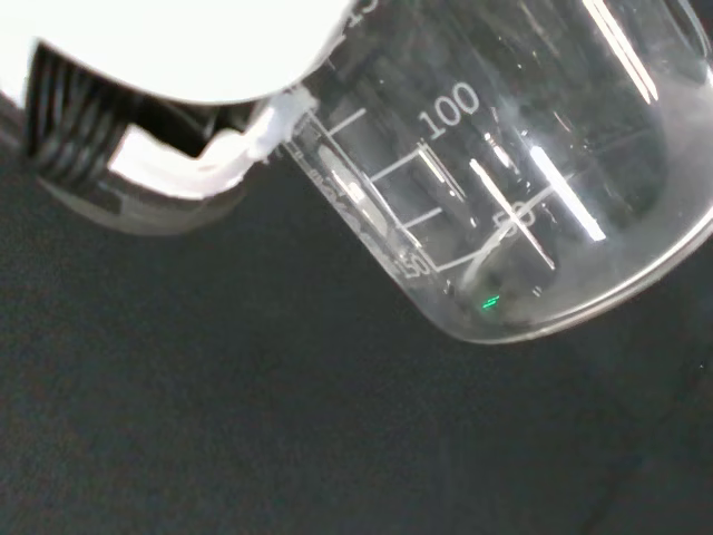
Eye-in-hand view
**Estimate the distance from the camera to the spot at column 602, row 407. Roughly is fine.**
0.31 metres

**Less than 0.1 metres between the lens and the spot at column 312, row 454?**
no

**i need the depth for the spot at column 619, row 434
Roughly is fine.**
0.31 metres

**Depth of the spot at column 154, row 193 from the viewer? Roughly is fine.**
0.15 metres

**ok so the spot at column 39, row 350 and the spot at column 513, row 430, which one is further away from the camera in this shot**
the spot at column 513, row 430

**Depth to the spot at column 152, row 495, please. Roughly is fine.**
0.25 metres

